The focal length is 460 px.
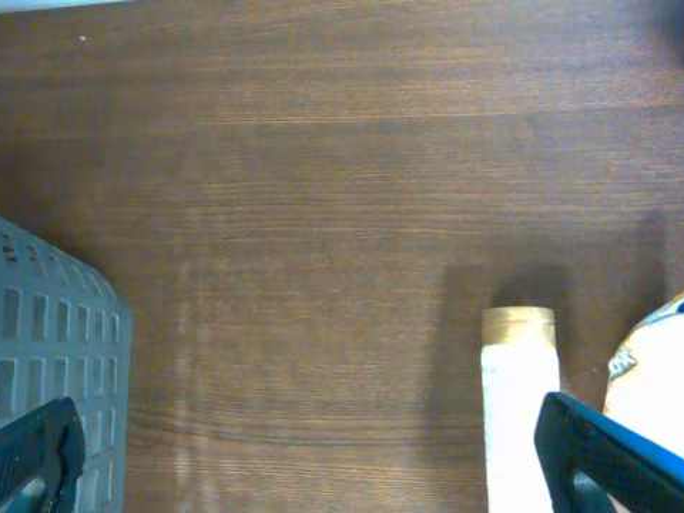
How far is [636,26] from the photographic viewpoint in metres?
0.416

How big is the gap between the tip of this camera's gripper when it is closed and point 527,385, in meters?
0.262

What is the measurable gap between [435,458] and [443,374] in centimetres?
6.3

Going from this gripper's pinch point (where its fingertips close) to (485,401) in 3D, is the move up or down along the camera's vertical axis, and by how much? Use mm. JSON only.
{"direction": "down", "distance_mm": 68}

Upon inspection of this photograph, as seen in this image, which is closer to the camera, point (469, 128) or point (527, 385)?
point (527, 385)

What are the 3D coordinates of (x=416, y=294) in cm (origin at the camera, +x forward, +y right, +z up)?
(38.0, 6.0, -3.1)

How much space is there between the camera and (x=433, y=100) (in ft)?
1.360

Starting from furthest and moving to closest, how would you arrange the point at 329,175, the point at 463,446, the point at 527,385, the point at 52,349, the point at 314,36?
the point at 314,36 → the point at 329,175 → the point at 463,446 → the point at 527,385 → the point at 52,349

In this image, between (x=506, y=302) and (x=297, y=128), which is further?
(x=297, y=128)

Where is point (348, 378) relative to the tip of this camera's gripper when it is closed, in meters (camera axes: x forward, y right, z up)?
(0.274, 0.012, -0.063)

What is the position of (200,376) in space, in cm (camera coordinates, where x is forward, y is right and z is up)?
(37.6, -11.8, -10.0)

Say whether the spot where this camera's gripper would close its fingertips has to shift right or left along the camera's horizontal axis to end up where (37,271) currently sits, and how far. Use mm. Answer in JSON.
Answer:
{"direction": "left", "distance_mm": 163}

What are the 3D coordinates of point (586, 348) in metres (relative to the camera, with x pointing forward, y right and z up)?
(0.363, 0.185, -0.070)

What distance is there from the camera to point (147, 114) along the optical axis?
431mm

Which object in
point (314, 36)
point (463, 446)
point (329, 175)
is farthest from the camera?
point (314, 36)

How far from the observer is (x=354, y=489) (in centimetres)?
35.1

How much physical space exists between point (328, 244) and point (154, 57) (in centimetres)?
26.0

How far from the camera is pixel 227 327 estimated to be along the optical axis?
0.383 metres

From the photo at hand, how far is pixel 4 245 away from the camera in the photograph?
22.4 centimetres

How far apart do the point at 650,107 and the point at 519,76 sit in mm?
108

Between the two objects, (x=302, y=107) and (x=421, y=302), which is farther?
(x=302, y=107)

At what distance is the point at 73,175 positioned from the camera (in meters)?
0.423

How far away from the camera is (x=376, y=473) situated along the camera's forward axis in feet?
1.156

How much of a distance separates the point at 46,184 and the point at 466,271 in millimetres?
394

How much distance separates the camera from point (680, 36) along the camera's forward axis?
1.348 feet

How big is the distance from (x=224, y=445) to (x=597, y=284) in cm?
32.1

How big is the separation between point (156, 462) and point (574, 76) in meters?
0.479
